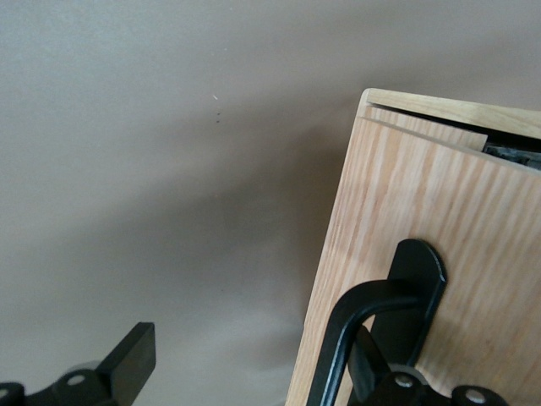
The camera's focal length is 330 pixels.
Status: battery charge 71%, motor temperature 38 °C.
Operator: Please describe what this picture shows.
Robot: The picture shows a light wooden unit with a black handle on its front, set against a plain grey surface, with dark gripper fingers at the lower edge.
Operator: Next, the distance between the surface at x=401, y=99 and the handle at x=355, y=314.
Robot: 22.3 cm
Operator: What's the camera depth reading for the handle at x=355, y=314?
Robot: 13.9 cm
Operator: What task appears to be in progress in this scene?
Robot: The gripper appears to be opening or closing a wooden drawer by its handle.
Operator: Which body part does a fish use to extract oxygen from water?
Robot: A fish uses its gills to extract oxygen from water.
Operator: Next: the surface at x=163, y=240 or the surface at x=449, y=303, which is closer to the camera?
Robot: the surface at x=449, y=303
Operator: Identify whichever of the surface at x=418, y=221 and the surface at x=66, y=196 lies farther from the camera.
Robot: the surface at x=66, y=196
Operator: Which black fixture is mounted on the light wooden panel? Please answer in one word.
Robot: Handle
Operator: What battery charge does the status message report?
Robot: The reported battery charge is 71%.
